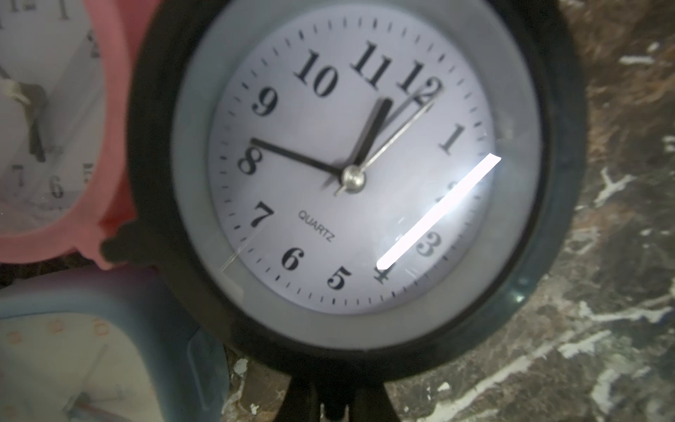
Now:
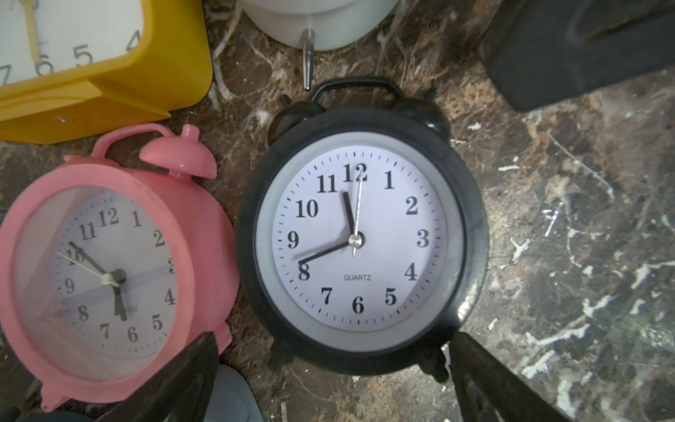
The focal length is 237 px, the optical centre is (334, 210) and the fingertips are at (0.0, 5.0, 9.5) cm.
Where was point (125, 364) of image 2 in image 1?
[43, 223]
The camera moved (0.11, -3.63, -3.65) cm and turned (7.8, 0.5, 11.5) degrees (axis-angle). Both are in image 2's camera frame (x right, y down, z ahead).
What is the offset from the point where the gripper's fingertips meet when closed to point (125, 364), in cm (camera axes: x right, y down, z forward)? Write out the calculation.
Match in image 1: (43, 223)
Lens distortion: small
Corrected for the turn = (43, 223) rotated by (-7.8, -0.5, -11.5) degrees = (40, 317)
Disparity in x = 40 - 125 = -85 px
Pixels from centre = 40 - 334 = -294 px
Depth = (focal length × move right - pixels from centre × move ahead) / disparity = (237 × 0.11 - (-294) × (-3.65)) / (-85) = (26.07 - 1073.1) / (-85) = -1047.03 / (-85) = 12.3 cm
Right of the camera ≈ -10.9 cm
Down from the camera ≈ 7.6 cm
Offset = (right, down, depth) - fingertips = (-10.9, 7.6, 12.3) - (0.0, 5.0, 9.5) = (-10.9, 2.6, 2.8) cm
Between the fingers? no
